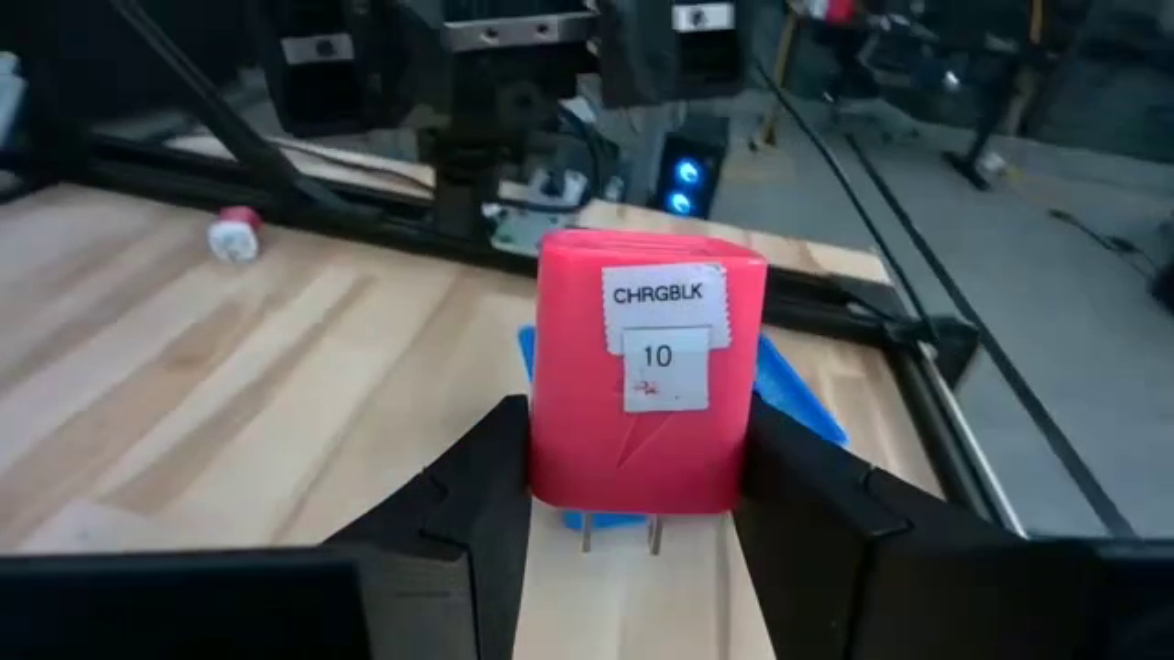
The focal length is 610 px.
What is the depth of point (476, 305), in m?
0.47
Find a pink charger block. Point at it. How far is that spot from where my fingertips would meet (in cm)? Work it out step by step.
Where the fingertips would meet: at (643, 431), depth ≈ 10.9 cm
Pink charger block: at (617, 461), depth ≈ 9.3 cm
Ahead = object depth − fingertip depth = 9.3 − 10.9 = -1.6 cm
Right of the fingertips ≈ -0.6 cm
Down from the fingertips ≈ 0.2 cm
Straight-line distance = √(ahead² + right² + down²) = √((-1.6)² + (-0.6)² + 0.2²) = 1.7 cm
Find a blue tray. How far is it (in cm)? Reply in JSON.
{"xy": [780, 385], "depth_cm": 35.5}
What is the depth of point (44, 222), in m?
0.48
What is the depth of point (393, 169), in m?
0.62
